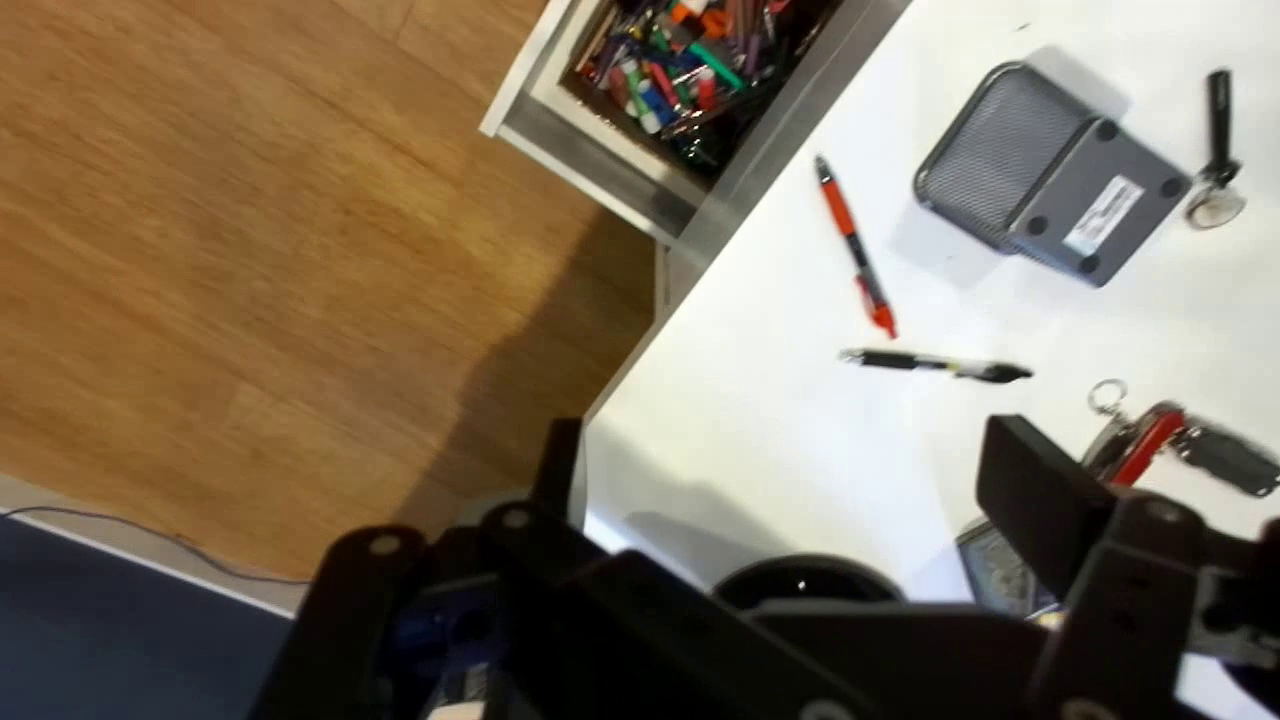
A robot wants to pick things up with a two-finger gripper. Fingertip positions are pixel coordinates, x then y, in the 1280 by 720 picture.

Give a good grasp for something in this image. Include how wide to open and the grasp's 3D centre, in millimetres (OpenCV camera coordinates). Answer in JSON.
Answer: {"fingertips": [[1042, 273], [1121, 118]], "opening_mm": 88, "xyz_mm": [239, -91, 403]}

